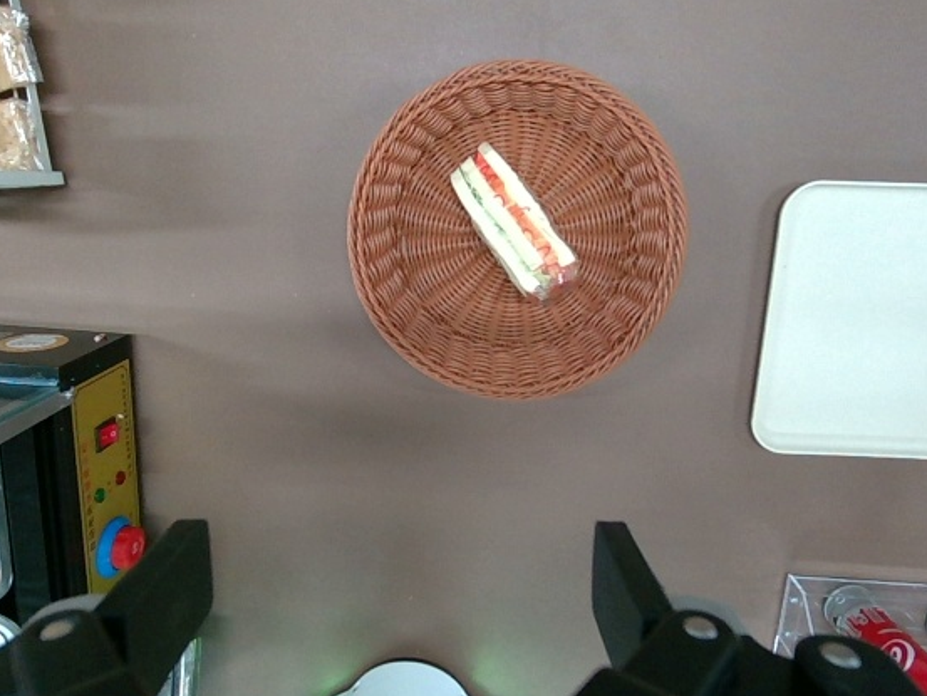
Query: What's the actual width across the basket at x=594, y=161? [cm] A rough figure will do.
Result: It's about 29 centimetres across.
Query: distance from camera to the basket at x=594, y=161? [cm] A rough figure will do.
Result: I'd say 59 centimetres.
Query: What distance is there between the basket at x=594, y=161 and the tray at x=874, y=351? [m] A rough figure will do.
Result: Roughly 0.33 metres.
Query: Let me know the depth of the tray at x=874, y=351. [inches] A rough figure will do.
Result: Maybe 24 inches.
